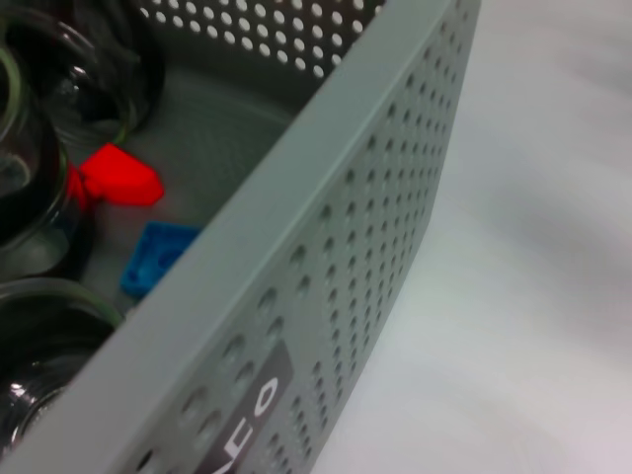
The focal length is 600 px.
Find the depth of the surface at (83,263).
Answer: 25.1 centimeters
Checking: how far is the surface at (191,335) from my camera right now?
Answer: 7.0 centimeters
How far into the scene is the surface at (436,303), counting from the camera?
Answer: 24.5 centimeters
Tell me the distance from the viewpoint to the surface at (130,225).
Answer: 27.3 centimeters
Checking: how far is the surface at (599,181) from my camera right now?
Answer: 27.7 centimeters
